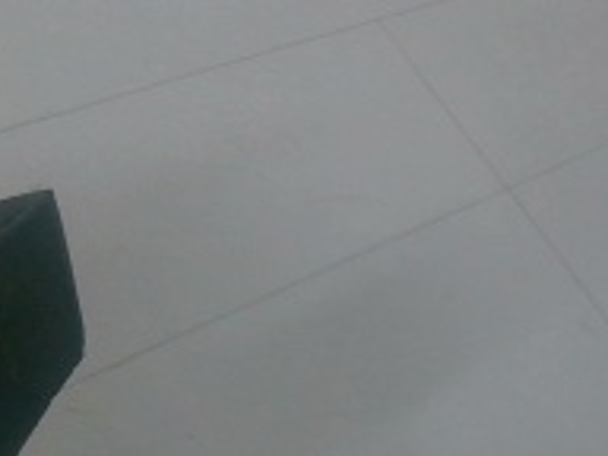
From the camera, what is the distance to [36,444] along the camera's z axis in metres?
0.188

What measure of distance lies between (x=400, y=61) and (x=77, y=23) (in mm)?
123

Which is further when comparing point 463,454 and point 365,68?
point 365,68

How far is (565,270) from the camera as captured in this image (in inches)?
9.15

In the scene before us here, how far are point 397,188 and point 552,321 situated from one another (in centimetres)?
7.1

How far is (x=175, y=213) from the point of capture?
0.231 meters

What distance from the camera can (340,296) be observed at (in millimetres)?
220

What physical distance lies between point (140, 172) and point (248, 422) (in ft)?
0.306

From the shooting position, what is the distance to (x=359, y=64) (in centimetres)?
27.5

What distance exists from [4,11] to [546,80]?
0.210 meters

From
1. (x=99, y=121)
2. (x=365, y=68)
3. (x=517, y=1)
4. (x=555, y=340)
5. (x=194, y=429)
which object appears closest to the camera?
(x=194, y=429)

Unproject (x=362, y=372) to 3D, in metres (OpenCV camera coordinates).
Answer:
(0.018, 0.044, 0.206)

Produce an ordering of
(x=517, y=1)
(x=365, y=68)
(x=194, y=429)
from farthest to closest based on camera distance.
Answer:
(x=517, y=1) → (x=365, y=68) → (x=194, y=429)

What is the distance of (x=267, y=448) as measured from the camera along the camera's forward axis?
0.629ft

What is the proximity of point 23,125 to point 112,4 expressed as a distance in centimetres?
6.4

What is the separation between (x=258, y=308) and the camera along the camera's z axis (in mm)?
215

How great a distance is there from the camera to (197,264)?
221mm

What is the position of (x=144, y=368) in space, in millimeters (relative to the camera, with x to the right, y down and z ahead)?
(-46, 41, 202)

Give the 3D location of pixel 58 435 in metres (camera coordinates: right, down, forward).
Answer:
(-0.066, 0.056, 0.190)

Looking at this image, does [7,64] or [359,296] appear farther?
[7,64]

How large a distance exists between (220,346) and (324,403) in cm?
3.6

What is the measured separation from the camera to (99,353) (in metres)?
0.203

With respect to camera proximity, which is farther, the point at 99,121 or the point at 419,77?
the point at 419,77
